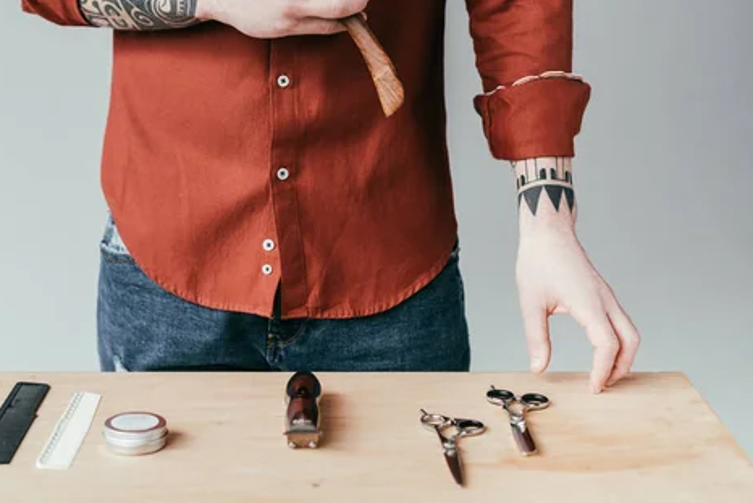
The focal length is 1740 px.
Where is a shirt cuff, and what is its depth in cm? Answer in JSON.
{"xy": [534, 115], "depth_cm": 178.8}
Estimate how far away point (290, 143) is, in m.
1.83
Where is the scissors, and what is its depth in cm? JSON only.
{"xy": [451, 437], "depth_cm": 158.1}
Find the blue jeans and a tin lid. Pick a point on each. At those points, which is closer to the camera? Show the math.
Blue jeans: at (275, 338), depth ≈ 185.8 cm
Tin lid: at (134, 429), depth ≈ 156.1 cm
Depths: 156.1 < 185.8
Closer to the camera: tin lid
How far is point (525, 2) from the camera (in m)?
1.83
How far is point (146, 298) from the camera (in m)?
1.89
